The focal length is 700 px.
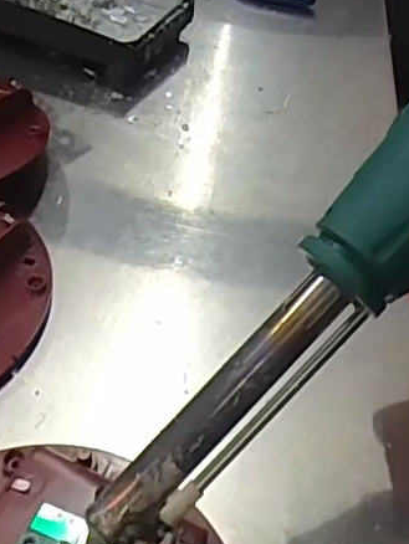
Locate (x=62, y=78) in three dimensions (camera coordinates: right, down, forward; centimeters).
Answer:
(-8.2, -11.2, 39.8)

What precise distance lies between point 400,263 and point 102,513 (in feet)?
0.30

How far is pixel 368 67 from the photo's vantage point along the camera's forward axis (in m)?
0.43

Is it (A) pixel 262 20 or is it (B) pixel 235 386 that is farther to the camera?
(A) pixel 262 20

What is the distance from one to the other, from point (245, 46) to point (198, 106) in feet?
0.24

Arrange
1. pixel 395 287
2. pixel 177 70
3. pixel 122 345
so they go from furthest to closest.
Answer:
pixel 177 70 > pixel 122 345 > pixel 395 287

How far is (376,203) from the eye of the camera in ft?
0.55

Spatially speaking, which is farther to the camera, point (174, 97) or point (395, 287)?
point (174, 97)

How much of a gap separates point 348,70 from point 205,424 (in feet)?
1.03

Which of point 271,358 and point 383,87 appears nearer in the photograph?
point 271,358

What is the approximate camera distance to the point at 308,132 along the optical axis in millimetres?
379

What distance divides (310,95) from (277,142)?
2.05 inches

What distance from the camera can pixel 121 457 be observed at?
0.24 meters

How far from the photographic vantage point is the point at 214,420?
6.84 inches

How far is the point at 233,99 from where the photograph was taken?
15.51 inches

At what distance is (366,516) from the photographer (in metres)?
0.32

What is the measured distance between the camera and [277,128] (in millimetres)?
378

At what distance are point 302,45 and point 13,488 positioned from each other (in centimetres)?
33.2

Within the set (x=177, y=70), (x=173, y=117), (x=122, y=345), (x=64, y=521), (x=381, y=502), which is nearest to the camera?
(x=64, y=521)

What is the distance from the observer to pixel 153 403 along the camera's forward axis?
0.26 metres

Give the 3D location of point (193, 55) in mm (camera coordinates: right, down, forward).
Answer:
(-7, -135, 427)

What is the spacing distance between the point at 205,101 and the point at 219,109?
0.01 m

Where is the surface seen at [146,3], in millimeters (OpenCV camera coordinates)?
(-38, -175, 443)
